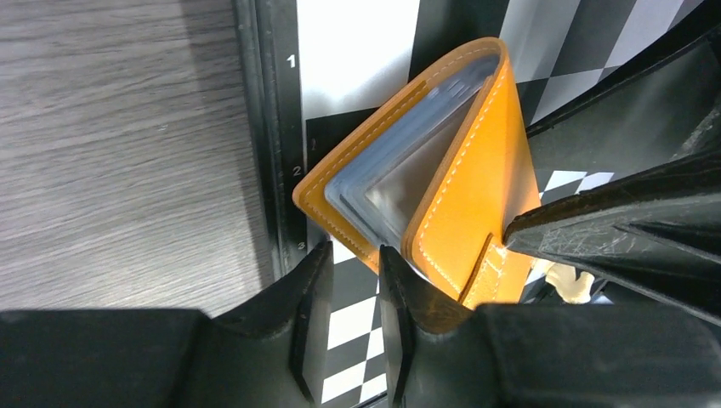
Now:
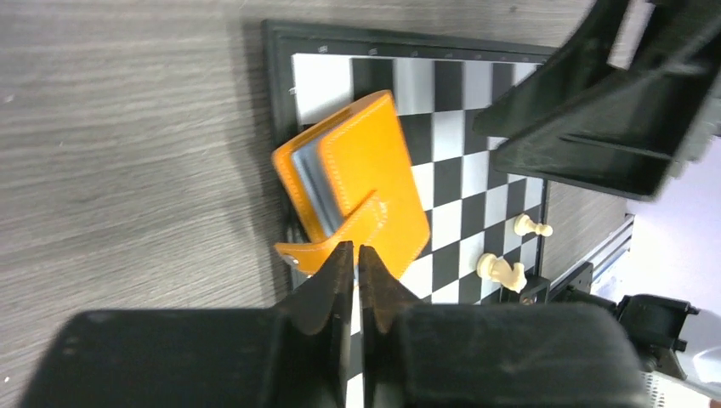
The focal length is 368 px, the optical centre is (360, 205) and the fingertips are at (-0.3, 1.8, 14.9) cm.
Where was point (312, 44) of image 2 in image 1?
out of view
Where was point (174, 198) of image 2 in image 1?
[117, 195]
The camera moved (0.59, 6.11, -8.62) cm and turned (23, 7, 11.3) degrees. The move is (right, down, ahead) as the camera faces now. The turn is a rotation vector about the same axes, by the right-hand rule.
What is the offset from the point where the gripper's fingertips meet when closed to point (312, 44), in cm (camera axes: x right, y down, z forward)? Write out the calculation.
In image 1: out of view, so can't triangulate
Depth ≈ 19.3 cm
Right of the camera = (x - centre x) · depth / focal length = (312 - 360) · 19.3 / 368 = -2.5 cm
Down from the camera = (y - centre y) · depth / focal length = (44 - 205) · 19.3 / 368 = -8.4 cm
Offset = (right, down, depth) - fingertips = (-2.5, -8.4, 19.3) - (-0.3, 1.8, 14.9) = (-2.2, -10.2, 4.4) cm
Between the fingers? no
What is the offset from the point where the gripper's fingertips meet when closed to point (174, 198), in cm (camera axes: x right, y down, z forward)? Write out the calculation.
In image 1: (117, 195)
Lens distortion: small
Corrected for the turn = (117, 195) rotated by (-23, -7, -11.3) degrees = (34, 422)
Shift in y = 422 - 198 = 224 px
Pixels from centre = 422 - 205 = 217 px
Depth = (focal length · move down - pixels from centre · move ahead) / shift = (368 · 6.11 - 217 · (-8.62)) / 224 = (2248.48 - (-1870.54)) / 224 = 4119.02 / 224 = 18.4 cm
Right of the camera = (x - centre x) · depth / focal length = (174 - 360) · 18.4 / 368 = -9.3 cm
Down from the camera = (y - centre y) · depth / focal length = (198 - 205) · 18.4 / 368 = -0.3 cm
Offset = (right, down, depth) - fingertips = (-9.3, -0.3, 18.4) - (-0.3, 1.8, 14.9) = (-9.0, -2.1, 3.5) cm
Between the fingers? no
